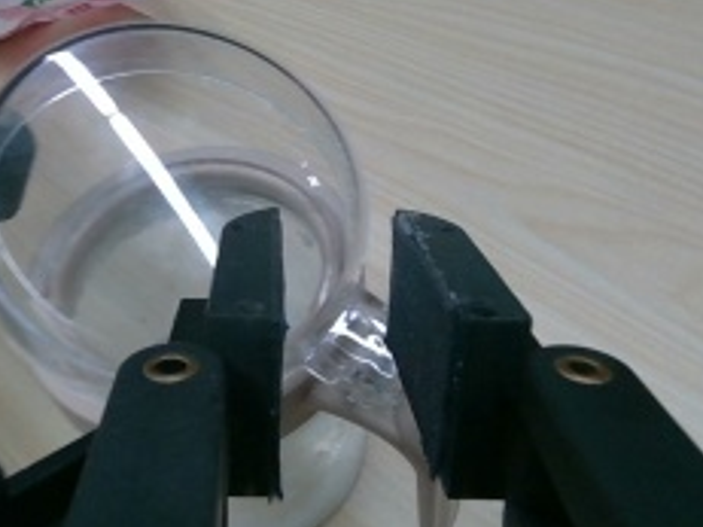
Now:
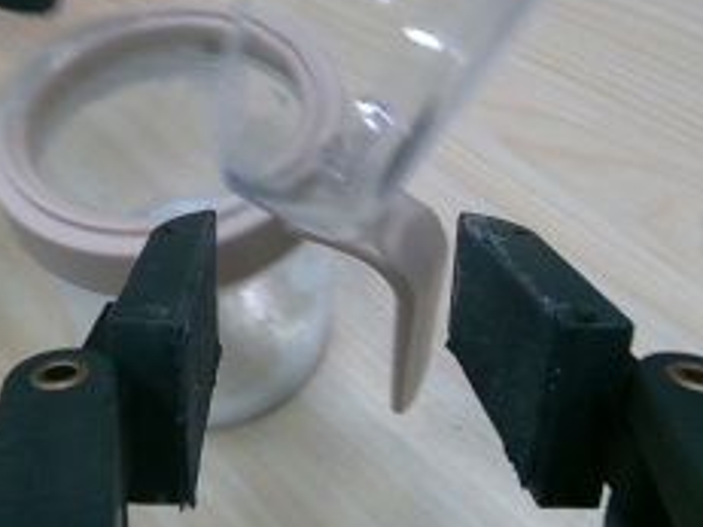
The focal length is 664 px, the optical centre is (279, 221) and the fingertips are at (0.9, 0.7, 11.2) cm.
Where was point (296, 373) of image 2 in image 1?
[336, 495]
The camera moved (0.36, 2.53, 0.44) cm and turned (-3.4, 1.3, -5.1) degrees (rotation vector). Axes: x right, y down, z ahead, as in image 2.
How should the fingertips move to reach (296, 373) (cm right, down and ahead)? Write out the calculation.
Match in image 1: (336, 495)
Lens distortion: small
Without the rotation = (336, 495) rotated by (3.4, -1.3, 5.1) degrees = (298, 453)
Disparity in y = 453 - 373 = 80 px
Pixels from centre = 453 - 221 = 232 px
Depth = (focal length × move down - pixels from centre × move ahead) / disparity = (664 × 2.53 - 232 × 0.44) / 80 = (1679.92 - 102.08) / 80 = 1577.84 / 80 = 19.7 cm
Right of the camera = (x - centre x) × depth / focal length = (296 - 279) × 19.7 / 664 = 0.5 cm
Down from the camera = (y - centre y) × depth / focal length = (373 - 221) × 19.7 / 664 = 4.5 cm
Offset = (right, down, depth) - fingertips = (0.5, 4.5, 19.7) - (0.9, 0.7, 11.2) = (-0.4, 3.8, 8.5) cm
Between the fingers? no
